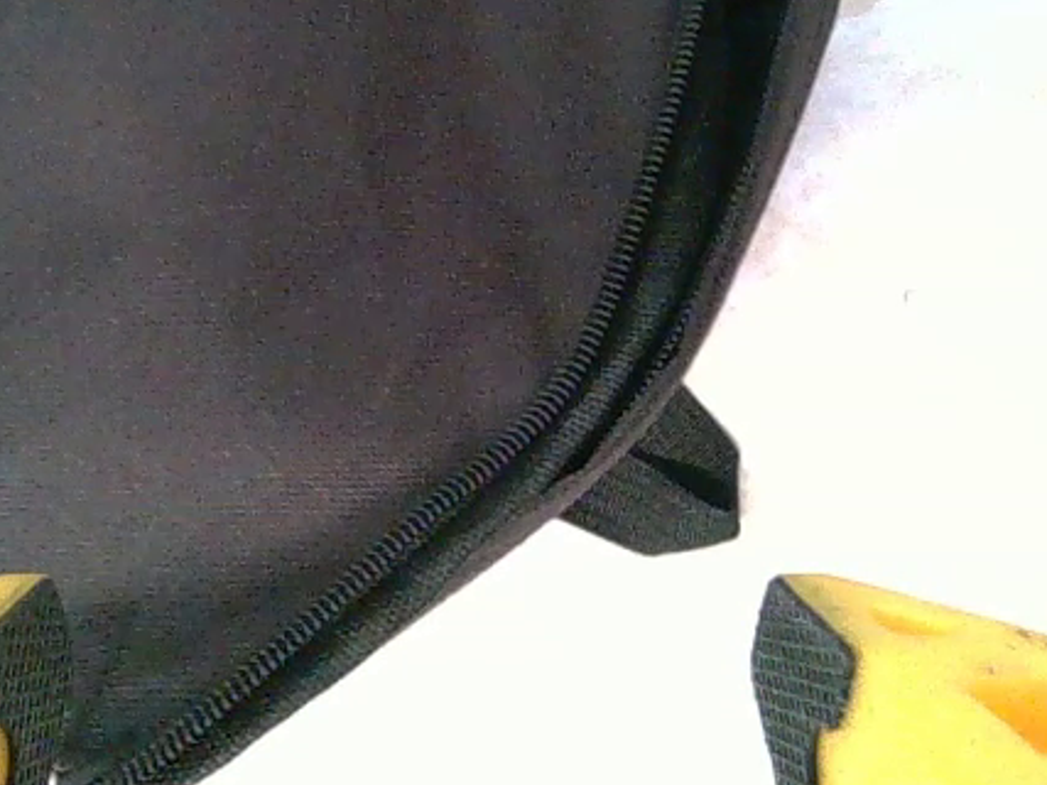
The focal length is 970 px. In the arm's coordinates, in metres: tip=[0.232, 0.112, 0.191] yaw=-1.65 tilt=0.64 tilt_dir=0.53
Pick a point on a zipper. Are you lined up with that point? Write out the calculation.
Zipper: pixel (567, 383)
Where the gripper would land if lowered straight down: (556, 514)
Offset right in the image ≈ 0.001 m
Offset up in the image ≈ 0.019 m
Image right, in the arm's axes = (cos(yaw), sin(yaw)) = (cos(-1.65), sin(-1.65)) = (-0.079, -0.997)
Image up, in the arm's axes = (-sin(yaw), cos(yaw)) = (0.997, -0.079)
Move = offset right × image right + offset up × image up = 0.001 × (-0.079, -0.997) + 0.019 × (0.997, -0.079) = (0.019, -0.002) m
Goal = tip + move = (0.232, 0.112) + (0.019, -0.002) = (0.251, 0.110) m
Distance to move = √(0.019² + (-0.002)²) = 0.019 m
Lined up (within 0.02 m)? 0.019 < 0.02, so yes
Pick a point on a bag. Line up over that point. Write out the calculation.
Bag: pixel (214, 101)
Where the gripper would land if lowered straight down: (556, 514)
Offset right in the image ≈ -0.066 m
Offset up in the image ≈ 0.070 m
Image right, in the arm's axes = (cos(yaw), sin(yaw)) = (cos(-1.65), sin(-1.65)) = (-0.079, -0.997)
Image up, in the arm's axes = (-sin(yaw), cos(yaw)) = (0.997, -0.079)
Move = offset right × image right + offset up × image up = -0.066 × (-0.079, -0.997) + 0.070 × (0.997, -0.079) = (0.075, 0.060) m
Goal = tip + move = (0.232, 0.112) + (0.075, 0.060) = (0.307, 0.172) m
Distance to move = √(0.075² + 0.060²) = 0.096 m
Lined up before moving (within 0.02 m)? 0.096 ≥ 0.02, so no
